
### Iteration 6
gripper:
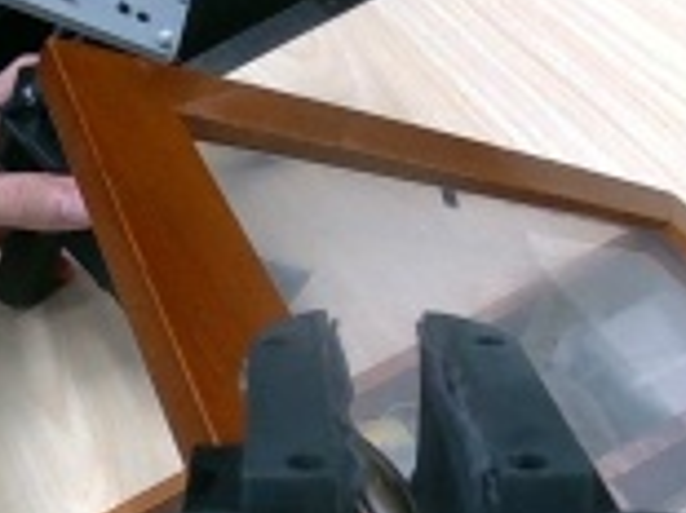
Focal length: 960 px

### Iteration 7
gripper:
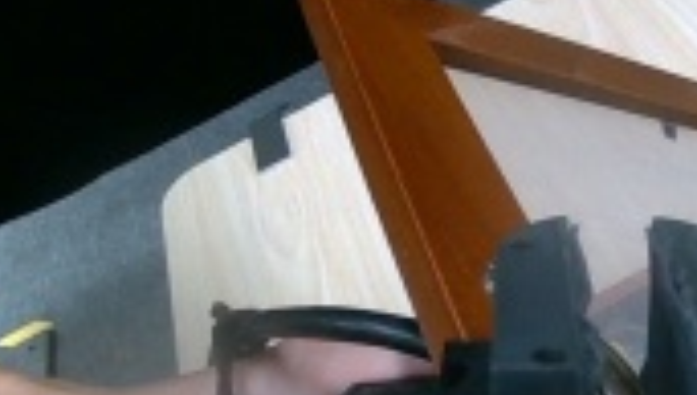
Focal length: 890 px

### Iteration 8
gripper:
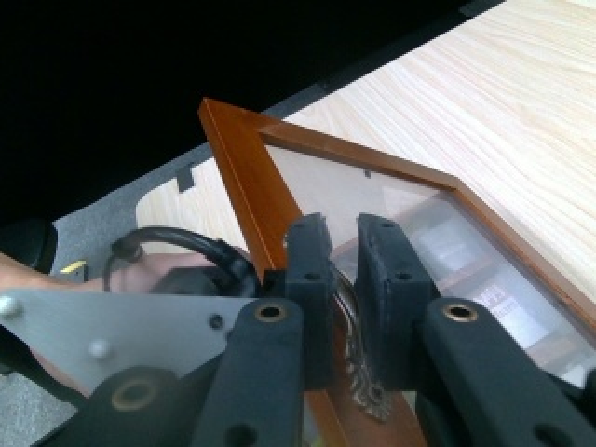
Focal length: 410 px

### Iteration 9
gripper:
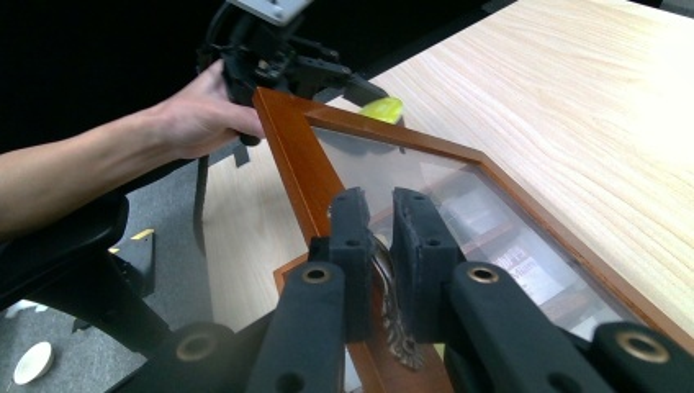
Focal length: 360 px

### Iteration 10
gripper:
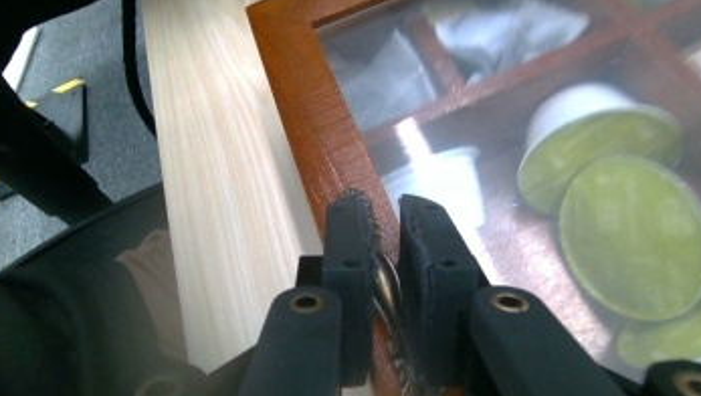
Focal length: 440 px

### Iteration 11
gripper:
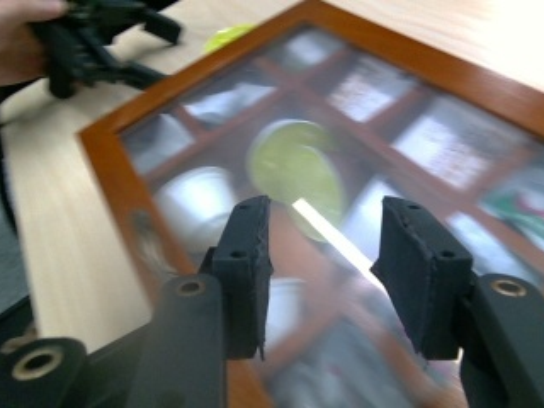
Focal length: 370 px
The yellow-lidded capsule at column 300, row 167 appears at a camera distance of 201 mm.
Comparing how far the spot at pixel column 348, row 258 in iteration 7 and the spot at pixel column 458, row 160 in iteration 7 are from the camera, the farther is the spot at pixel column 348, row 258 in iteration 7.
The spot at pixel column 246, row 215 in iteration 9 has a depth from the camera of 434 mm.
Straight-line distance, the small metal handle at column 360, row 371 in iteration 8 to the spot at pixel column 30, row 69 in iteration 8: 885 mm.
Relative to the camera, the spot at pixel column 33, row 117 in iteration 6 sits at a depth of 355 mm.
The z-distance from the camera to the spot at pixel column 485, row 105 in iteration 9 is 410 mm.
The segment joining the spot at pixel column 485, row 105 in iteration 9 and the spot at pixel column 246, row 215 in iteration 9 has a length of 312 mm.
